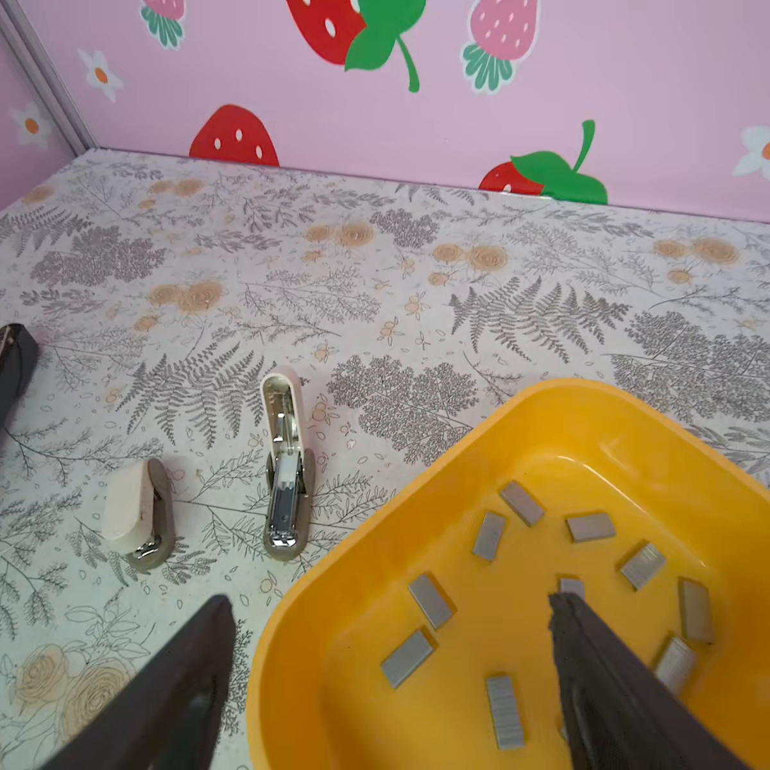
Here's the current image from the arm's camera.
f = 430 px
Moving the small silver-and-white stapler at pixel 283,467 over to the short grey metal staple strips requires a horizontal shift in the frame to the right.
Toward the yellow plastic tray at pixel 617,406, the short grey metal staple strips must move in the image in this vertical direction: up.
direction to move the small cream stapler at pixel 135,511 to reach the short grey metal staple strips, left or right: right
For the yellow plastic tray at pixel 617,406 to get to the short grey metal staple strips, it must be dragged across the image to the left.
